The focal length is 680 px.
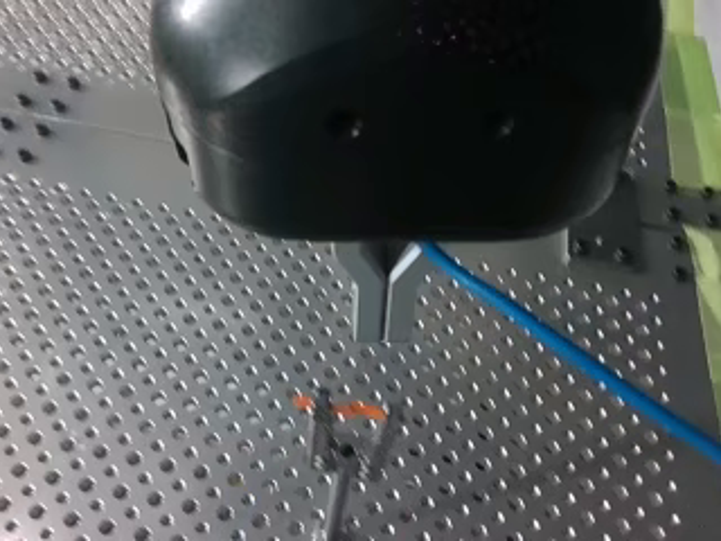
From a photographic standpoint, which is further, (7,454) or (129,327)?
(129,327)

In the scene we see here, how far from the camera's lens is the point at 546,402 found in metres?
0.434

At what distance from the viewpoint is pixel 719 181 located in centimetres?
56.9

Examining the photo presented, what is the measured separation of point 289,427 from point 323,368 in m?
0.044

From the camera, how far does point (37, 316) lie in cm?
44.2

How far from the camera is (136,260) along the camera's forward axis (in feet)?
1.552

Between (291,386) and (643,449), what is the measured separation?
217 millimetres

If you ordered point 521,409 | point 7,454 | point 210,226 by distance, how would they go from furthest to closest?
point 210,226
point 521,409
point 7,454

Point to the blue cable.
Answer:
(616, 386)

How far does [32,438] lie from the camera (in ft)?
1.292

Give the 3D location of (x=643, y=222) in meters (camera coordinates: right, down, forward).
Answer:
(0.216, -0.037, 0.537)

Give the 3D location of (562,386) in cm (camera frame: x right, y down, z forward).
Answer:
(12.9, 7.4, 44.2)

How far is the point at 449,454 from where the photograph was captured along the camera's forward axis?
16.11 inches

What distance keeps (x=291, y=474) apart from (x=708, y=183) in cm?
40.8

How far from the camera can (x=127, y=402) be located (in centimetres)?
40.8

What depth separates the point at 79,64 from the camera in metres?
0.595

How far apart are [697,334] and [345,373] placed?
0.798ft

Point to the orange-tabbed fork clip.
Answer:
[325, 424]

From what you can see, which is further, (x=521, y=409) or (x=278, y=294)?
(x=278, y=294)
